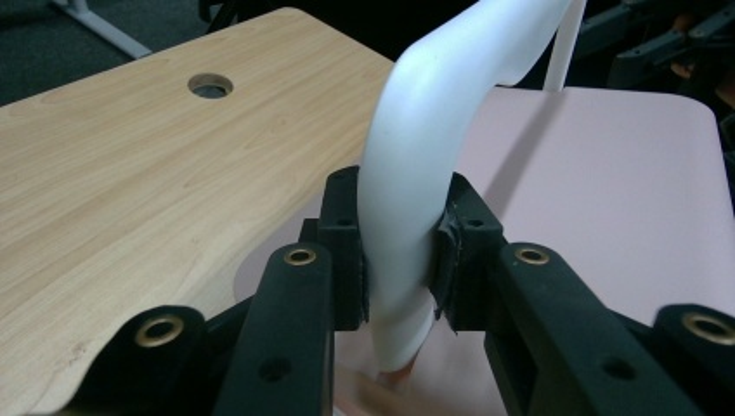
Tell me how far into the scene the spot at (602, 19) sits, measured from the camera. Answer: Close to 26.2 cm.
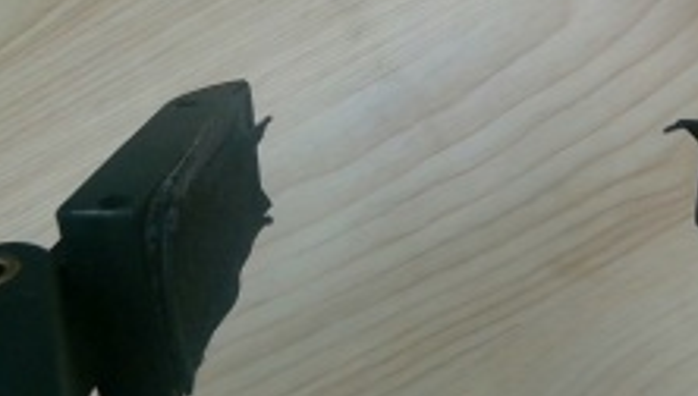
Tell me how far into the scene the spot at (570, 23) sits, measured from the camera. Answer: Close to 20.9 cm.
